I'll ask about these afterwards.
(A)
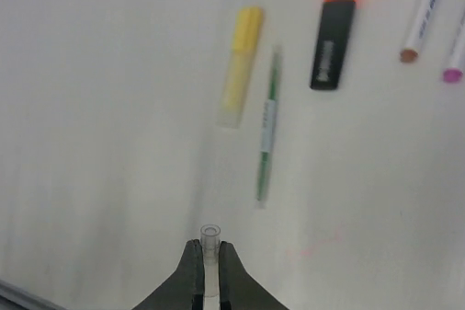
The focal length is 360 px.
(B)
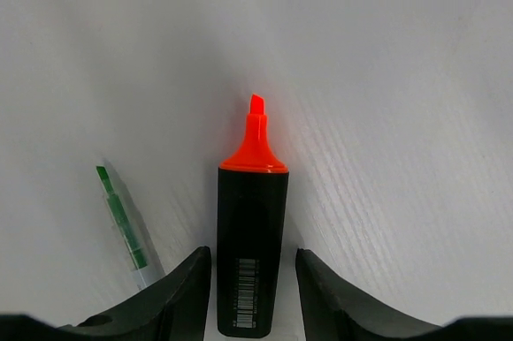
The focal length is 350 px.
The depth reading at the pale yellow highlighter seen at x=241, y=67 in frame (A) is 34.6 centimeters.
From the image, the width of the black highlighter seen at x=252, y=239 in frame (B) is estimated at 2.6 centimeters.
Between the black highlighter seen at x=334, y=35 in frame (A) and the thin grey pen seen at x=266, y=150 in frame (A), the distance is 11.1 centimeters.
